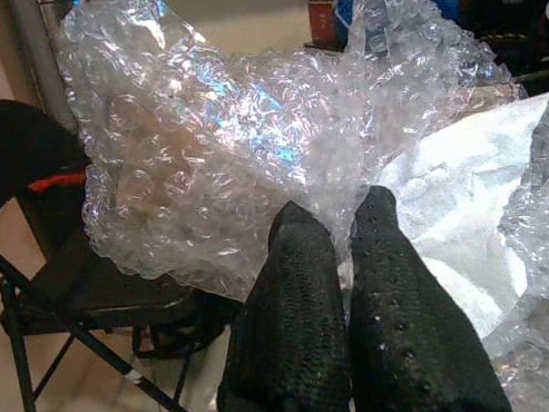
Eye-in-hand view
**For this image, determine the depth of the spot at pixel (386,84). Measure in inches. Number only.**
4.6

**Report the depth value at the spot at pixel (383,21). Measure in inches. Number only.**
4.8

**what is distance of the spot at pixel (474,131) to the camera
Measure in inches. Number only.**
4.7

**The spot at pixel (462,270) is how far from the spot at pixel (146,148) (inches)? Number only.**
3.3

**Of the spot at pixel (195,128) and the spot at pixel (72,316), which is a longer way from the camera?**
spot at pixel (72,316)

**Given 3 inches, is the spot at pixel (462,270) nearer the camera than that?**
No

**does the spot at pixel (146,148) exceed 9.1 inches in distance from the camera**
No

